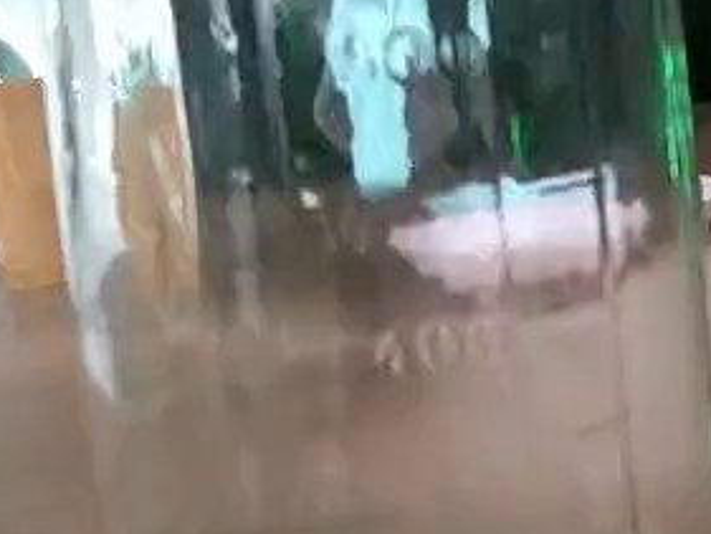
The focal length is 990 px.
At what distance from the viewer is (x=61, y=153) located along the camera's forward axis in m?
0.133

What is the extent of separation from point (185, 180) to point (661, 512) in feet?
0.267

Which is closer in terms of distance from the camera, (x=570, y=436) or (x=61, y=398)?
(x=570, y=436)

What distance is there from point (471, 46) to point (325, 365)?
0.155 ft

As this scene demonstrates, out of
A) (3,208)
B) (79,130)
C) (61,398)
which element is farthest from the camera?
(3,208)

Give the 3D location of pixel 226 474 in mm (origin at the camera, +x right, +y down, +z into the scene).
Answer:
(-17, 28, 135)

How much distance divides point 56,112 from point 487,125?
55 millimetres

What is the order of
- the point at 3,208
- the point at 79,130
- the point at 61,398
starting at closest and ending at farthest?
1. the point at 79,130
2. the point at 61,398
3. the point at 3,208

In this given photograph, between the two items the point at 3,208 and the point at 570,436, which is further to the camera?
the point at 3,208

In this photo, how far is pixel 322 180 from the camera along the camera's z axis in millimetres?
132

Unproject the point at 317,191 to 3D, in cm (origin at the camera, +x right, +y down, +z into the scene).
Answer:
(-0.5, -1.0, 13.2)

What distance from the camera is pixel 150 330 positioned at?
0.133 metres

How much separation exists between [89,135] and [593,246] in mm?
67

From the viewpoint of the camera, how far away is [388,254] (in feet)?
0.440

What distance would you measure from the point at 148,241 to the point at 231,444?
2.9 cm

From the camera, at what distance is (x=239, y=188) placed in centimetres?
13.1

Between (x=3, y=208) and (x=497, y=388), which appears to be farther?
(x=3, y=208)

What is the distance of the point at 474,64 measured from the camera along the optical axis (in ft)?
0.428

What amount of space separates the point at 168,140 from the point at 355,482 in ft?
0.170

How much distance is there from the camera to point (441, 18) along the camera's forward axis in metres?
0.129

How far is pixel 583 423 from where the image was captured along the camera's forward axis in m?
0.137

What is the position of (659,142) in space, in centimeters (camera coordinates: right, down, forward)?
(4.2, -1.7, 13.3)

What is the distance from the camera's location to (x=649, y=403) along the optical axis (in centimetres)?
13.8
